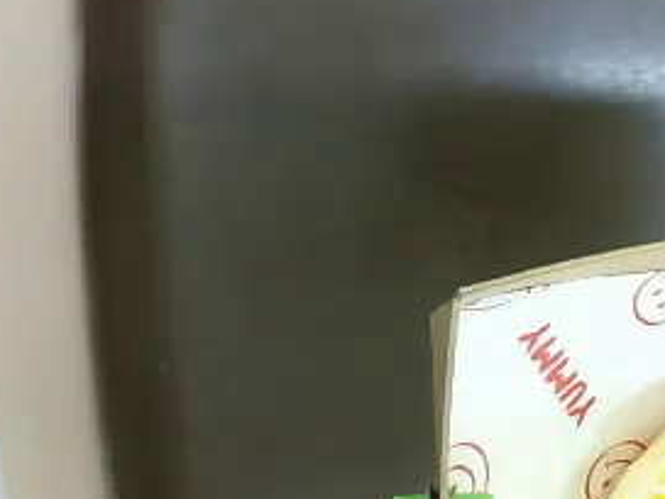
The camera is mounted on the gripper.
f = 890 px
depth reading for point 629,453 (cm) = 16
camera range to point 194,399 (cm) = 35
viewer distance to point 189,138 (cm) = 33
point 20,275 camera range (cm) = 36
